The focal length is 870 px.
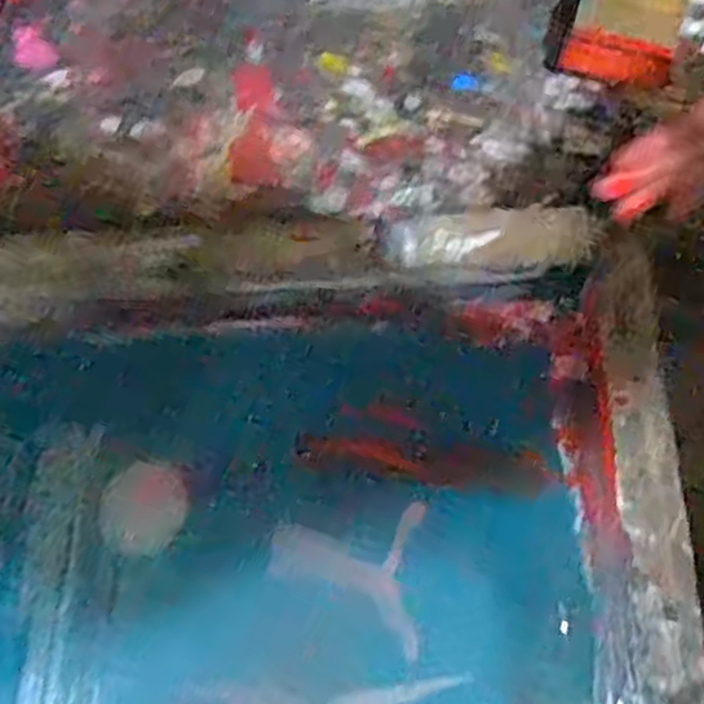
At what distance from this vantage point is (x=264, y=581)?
43.3 centimetres

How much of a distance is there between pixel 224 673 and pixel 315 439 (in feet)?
0.356

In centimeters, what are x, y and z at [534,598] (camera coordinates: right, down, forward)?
(8.6, 11.3, 42.3)

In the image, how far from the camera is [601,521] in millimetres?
421

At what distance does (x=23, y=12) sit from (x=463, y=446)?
15.15 inches

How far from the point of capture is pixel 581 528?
0.423 meters

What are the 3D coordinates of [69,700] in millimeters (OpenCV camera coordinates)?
(-125, 153, 437)

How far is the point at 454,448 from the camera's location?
43.9 centimetres

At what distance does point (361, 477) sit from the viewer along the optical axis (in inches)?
17.37

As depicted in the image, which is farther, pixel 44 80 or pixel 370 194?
pixel 44 80

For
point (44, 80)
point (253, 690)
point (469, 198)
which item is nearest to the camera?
point (253, 690)

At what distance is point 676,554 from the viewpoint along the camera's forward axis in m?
0.379

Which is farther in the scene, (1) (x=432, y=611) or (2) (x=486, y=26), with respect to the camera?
(2) (x=486, y=26)

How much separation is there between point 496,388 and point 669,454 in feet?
0.292

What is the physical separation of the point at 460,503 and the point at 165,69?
30.7 cm

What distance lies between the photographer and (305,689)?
1.391 ft

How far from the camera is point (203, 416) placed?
455mm

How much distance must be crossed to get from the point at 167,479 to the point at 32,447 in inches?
2.88

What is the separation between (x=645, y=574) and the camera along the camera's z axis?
1.243ft

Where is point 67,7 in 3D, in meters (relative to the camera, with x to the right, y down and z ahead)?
(-0.180, -0.219, 0.543)

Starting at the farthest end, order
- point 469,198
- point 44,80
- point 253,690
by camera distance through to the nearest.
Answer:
point 44,80 > point 469,198 > point 253,690

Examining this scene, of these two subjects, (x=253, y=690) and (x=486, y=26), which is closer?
(x=253, y=690)

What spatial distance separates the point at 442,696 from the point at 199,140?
31.6 centimetres
